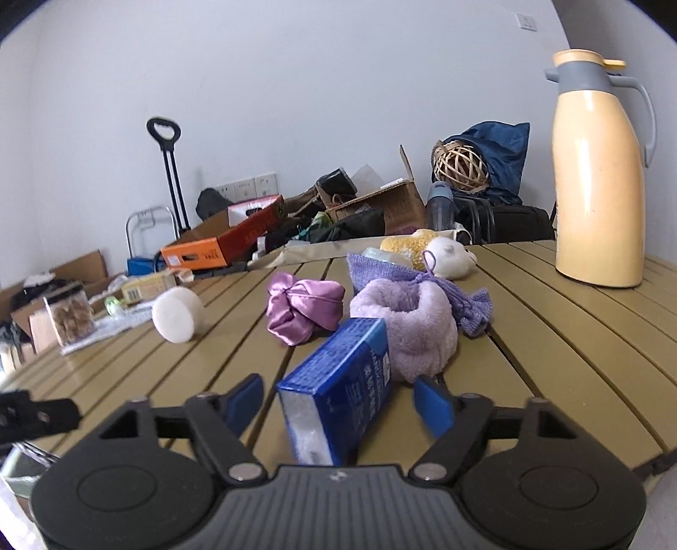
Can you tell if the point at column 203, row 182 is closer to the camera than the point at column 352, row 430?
no
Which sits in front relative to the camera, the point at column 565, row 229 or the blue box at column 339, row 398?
the blue box at column 339, row 398
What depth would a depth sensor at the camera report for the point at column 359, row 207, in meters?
0.752 metres
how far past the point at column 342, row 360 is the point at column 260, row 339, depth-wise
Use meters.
0.185 metres
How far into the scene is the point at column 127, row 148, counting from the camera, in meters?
1.082 metres
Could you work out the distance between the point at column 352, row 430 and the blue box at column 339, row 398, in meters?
0.030 metres
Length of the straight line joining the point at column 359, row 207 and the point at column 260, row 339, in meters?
0.534 metres
